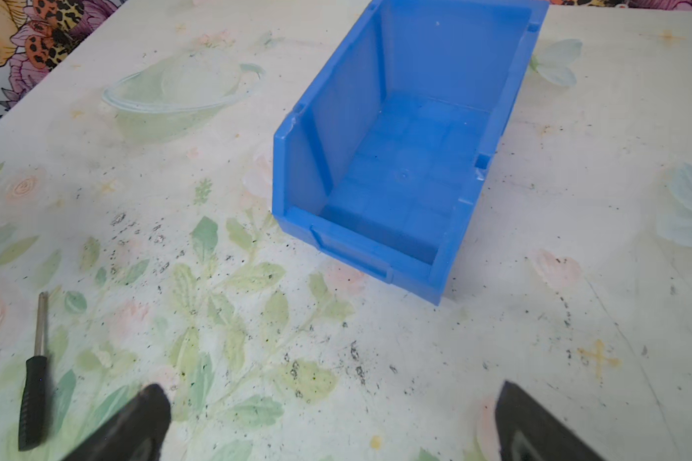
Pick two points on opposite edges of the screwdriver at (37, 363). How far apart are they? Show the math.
True span ~ 14.9 cm
Opposite edges: (29, 449), (45, 291)
Span in the image = sqrt((45 - 29)**2 + (449 - 291)**2) = 159 px
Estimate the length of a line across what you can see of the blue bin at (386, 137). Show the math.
True span ~ 15.1 cm
Opposite edges: (310, 85), (493, 154)
Span in the image = sqrt((493 - 310)**2 + (154 - 85)**2) = 196 px
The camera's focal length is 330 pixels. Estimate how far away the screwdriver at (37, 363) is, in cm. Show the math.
Depth = focal length * true span / span in the image = 330 * 14.9 / 159 = 30.9 cm
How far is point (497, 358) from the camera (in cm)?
25.6
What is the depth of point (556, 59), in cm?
39.6
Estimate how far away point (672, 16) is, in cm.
39.6
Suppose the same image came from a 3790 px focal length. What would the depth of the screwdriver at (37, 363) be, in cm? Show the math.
Depth = focal length * true span / span in the image = 3790 * 14.9 / 159 = 355.2 cm
